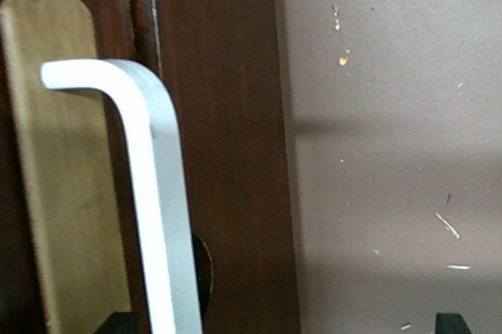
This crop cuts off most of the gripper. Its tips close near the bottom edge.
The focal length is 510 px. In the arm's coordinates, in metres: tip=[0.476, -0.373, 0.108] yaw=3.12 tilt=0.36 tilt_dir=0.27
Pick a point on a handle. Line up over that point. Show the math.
Handle: at (141, 98)
Spot straight below the gripper: (374, 210)
Error right in the image ≈ -0.022 m
Error up in the image ≈ 0.078 m
Image right, in the arm's axes = (cos(yaw), sin(yaw)) = (cos(3.12), sin(3.12)) = (-1.000, 0.022)
Image up, in the arm's axes = (-sin(yaw), cos(yaw)) = (-0.022, -1.000)
Move = error right × image right + error up × image up = -0.022 × (-1.000, 0.022) + 0.078 × (-0.022, -1.000) = (0.020, -0.078) m
New position = tip + move = (0.476, -0.373) + (0.020, -0.078) = (0.496, -0.451) m
Distance to move = √(0.020² + (-0.078)²) = 0.081 m
Lined up to begin with (within 0.02 m)? 0.081 ≥ 0.02, so no
